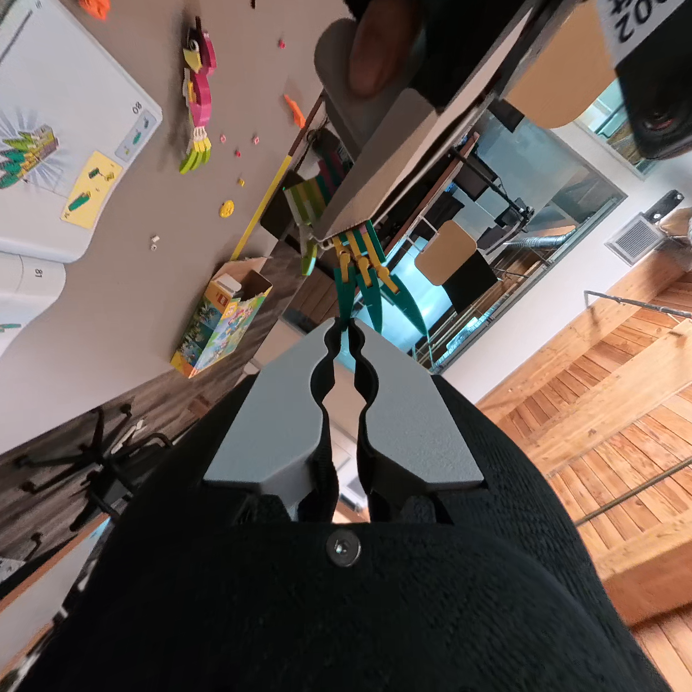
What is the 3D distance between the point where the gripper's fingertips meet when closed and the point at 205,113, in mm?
333

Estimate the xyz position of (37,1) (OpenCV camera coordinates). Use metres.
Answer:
(-0.201, -0.225, 0.190)

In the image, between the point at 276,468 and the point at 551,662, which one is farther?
the point at 276,468

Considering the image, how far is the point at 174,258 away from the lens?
1.568 feet

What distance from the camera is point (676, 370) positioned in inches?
93.66

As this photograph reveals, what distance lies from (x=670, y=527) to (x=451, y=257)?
76.72 inches

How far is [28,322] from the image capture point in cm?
32.9

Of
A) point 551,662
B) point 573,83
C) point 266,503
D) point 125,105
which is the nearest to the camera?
point 551,662

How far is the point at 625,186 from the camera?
3.103 m

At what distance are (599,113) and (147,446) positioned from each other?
570.1 cm

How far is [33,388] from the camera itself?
410 millimetres

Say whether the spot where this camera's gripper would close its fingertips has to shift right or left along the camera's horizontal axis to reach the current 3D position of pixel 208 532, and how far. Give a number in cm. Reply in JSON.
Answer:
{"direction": "left", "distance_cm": 2.6}

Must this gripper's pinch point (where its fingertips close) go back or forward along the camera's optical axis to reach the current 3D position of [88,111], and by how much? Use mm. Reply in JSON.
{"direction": "forward", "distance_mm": 97}

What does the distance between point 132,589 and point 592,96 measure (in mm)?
784

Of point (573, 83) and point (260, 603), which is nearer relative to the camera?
point (260, 603)

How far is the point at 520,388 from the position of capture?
3910 millimetres

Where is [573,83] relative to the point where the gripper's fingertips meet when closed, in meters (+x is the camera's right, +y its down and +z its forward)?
(0.380, -0.424, 0.331)

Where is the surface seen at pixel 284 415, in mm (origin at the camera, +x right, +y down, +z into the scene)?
(-17, 19, 81)

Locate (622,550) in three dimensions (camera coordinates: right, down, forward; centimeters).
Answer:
(164.9, 122.3, 173.3)

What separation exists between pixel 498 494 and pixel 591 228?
4505mm

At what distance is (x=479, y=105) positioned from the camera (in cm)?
13.9

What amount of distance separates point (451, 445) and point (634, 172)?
461.9 centimetres

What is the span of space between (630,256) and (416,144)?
456.3 centimetres

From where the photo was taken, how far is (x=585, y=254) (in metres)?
3.375

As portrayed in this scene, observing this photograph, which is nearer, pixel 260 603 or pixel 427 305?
pixel 260 603

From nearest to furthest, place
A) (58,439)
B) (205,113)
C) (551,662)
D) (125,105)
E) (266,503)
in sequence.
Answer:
(551,662), (266,503), (125,105), (205,113), (58,439)

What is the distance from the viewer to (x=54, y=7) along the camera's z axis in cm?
19.7
